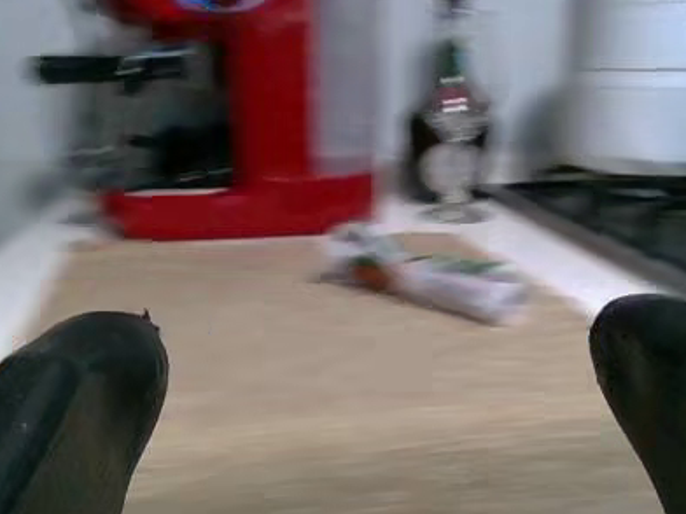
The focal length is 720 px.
What distance is there between the small wrapped packet @ 426,277 and the white pot @ 672,60 in centimeters? Number only. 33.6
Checking: how far is the small wrapped packet @ 426,277 from my camera right now in centimeters? Number only. 40.3
Tell me the distance from the camera to the white pot @ 672,60. (in centimeters) Number only. 58.4
